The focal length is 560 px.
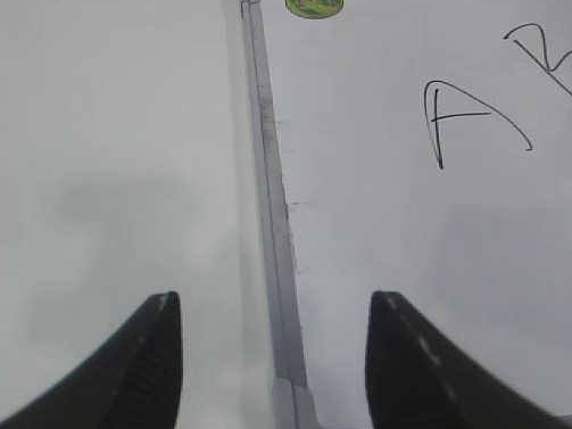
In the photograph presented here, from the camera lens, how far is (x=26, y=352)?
0.324 m

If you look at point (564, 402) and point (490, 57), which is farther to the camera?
point (490, 57)

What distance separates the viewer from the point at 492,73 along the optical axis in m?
0.473

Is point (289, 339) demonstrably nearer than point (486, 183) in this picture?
Yes

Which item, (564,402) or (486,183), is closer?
(564,402)

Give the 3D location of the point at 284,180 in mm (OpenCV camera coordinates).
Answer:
(-1, -25, 400)

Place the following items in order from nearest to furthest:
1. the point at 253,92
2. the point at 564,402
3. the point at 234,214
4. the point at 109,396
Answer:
1. the point at 109,396
2. the point at 564,402
3. the point at 234,214
4. the point at 253,92

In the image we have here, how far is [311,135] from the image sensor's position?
0.426 m

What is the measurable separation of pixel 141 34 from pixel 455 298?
1.137ft

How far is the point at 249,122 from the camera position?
1.426 ft

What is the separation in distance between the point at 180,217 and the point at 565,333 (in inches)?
9.76

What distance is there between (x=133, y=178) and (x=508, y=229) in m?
0.261

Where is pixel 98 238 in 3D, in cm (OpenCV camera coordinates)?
(-12.5, 1.6, 37.0)

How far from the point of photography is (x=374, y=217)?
1.258ft

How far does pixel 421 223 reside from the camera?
15.05 inches

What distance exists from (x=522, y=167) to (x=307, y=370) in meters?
0.220

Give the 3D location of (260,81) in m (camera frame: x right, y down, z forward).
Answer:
(-0.021, -0.111, 0.460)

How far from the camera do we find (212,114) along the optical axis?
43.9 centimetres

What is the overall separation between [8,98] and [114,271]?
19.3 centimetres

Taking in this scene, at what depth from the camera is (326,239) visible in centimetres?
37.2

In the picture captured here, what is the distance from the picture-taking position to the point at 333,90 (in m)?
0.455

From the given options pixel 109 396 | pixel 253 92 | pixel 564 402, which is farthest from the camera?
pixel 253 92

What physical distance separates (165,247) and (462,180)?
0.700ft
